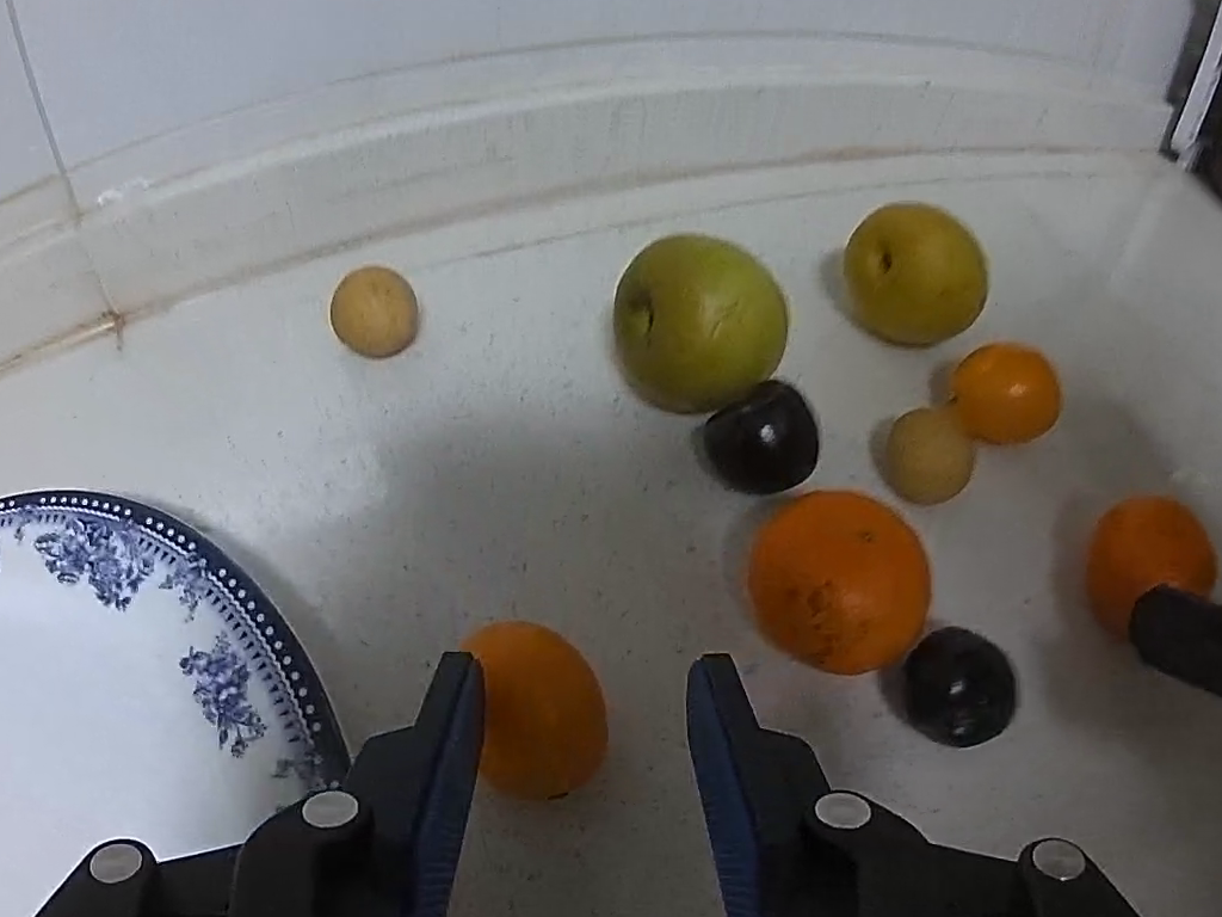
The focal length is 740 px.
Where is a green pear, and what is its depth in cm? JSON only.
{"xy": [702, 320], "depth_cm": 17.8}
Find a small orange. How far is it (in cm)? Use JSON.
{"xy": [841, 573], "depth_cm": 13.8}
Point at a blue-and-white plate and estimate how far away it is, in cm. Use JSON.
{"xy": [59, 670], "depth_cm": 14.5}
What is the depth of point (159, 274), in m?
0.233
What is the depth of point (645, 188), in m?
0.290
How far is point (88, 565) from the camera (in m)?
0.159
